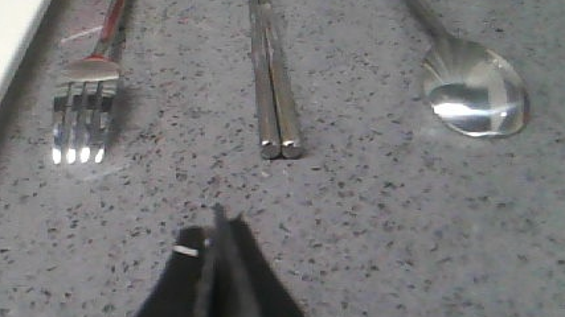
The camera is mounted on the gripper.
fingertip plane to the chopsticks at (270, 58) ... 0.165 m.
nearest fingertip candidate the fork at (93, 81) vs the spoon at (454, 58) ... The fork.
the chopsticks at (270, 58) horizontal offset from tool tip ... 0.023 m to the right.
